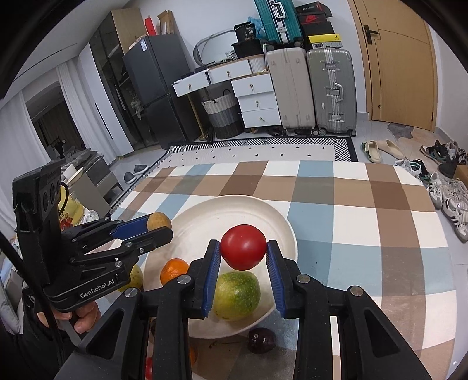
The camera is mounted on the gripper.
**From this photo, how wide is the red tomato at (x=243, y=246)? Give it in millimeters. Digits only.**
31

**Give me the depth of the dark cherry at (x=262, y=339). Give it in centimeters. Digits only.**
12.2

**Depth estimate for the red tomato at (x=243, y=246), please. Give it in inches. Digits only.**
4.3

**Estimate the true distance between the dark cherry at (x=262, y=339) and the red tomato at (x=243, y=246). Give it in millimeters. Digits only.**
94

